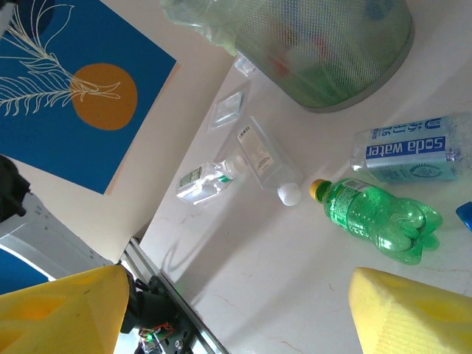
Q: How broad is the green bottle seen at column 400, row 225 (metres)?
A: Something like 0.055 m.
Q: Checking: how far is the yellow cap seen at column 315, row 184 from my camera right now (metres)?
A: 0.391 m, roughly.
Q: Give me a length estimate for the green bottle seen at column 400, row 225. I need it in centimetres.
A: I'd put the green bottle seen at column 400, row 225 at 15.5 cm.
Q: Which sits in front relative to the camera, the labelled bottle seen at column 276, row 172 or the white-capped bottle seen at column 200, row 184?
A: The labelled bottle is in front.
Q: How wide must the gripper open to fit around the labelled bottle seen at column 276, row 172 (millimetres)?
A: My estimate is 60 mm.
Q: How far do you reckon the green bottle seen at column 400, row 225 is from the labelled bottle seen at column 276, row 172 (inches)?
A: That's roughly 7.5 in.
